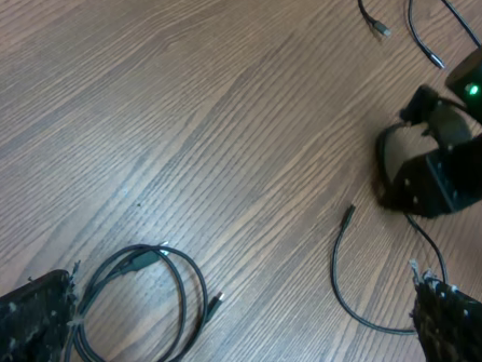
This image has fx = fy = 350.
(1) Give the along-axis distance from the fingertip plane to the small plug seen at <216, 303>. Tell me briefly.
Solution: Something like 18.3 cm.
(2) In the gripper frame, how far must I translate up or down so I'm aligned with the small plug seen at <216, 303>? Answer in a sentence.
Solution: Shift 20.2 cm down to line up.
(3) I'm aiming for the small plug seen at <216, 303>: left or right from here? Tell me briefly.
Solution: Hmm, left.
